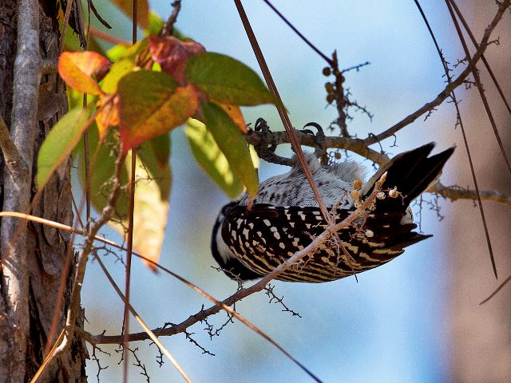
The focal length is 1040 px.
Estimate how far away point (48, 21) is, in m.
0.602
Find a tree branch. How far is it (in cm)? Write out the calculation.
Position in the image: (241, 292)
Opposite edges: (90, 342), (385, 177)
Size in the image = √((385 - 90)² + (342 - 177)²) = 338 px
Actual size ≈ 18.5 cm
Distance from the camera = focal length × actual size / size in the image = 1040 × 18.5 / 338 = 56.9 cm
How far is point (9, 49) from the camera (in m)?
0.576
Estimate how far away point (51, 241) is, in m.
0.566
